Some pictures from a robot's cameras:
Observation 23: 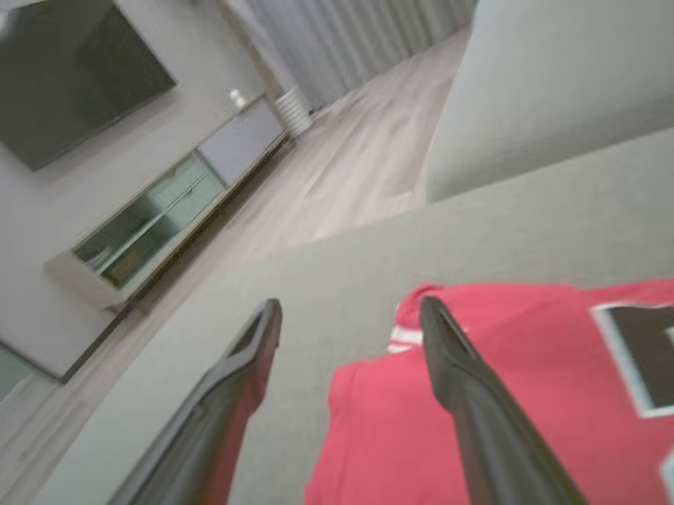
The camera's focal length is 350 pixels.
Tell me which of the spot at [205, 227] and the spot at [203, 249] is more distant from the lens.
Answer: the spot at [205, 227]
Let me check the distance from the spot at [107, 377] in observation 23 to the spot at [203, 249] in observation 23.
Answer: 0.92 metres
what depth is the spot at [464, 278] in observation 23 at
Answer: 0.24 metres
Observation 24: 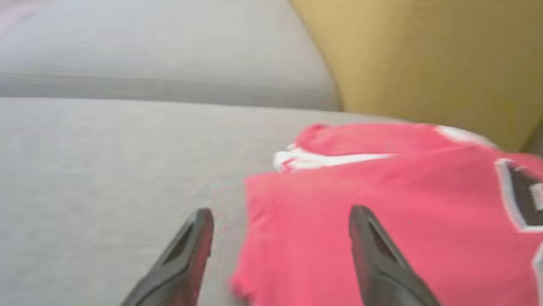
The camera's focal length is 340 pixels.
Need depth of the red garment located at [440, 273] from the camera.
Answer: 0.15 metres
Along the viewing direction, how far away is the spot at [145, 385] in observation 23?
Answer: 0.41 metres
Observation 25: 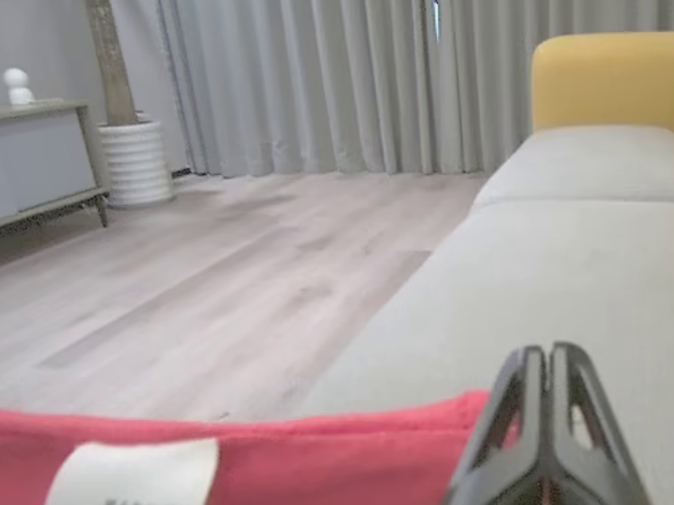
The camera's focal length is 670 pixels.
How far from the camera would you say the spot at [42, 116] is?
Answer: 2.79 metres
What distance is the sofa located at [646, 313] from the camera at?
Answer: 0.68 metres
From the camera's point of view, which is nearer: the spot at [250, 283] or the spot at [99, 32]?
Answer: the spot at [250, 283]
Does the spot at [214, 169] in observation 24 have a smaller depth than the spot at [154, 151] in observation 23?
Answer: yes
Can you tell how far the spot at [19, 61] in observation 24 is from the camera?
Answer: 0.47 metres
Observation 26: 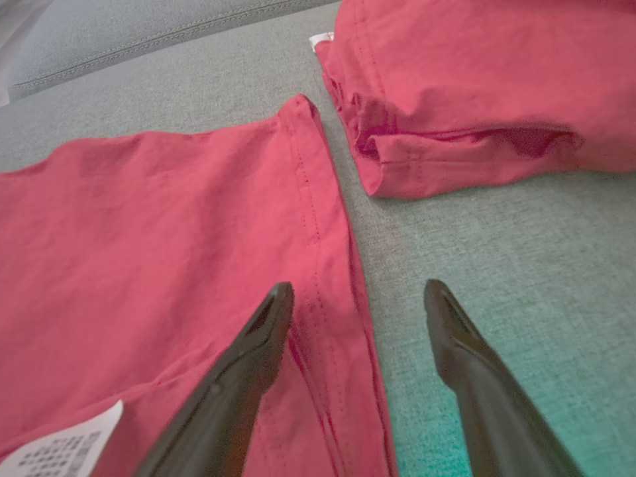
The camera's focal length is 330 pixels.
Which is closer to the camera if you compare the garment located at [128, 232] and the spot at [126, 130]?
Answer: the garment located at [128, 232]
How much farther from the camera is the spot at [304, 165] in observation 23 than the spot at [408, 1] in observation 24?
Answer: 1.94 metres
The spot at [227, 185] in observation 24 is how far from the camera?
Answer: 0.24 metres
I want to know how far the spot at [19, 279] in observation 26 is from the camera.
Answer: 0.14 metres
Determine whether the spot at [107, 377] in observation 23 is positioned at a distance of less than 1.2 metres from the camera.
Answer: no
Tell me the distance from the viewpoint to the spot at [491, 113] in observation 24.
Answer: 0.51 metres
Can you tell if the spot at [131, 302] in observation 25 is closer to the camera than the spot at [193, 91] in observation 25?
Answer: yes
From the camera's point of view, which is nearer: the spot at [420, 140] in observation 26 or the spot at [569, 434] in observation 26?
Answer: the spot at [569, 434] in observation 26
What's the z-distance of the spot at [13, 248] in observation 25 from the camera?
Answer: 2.85 metres
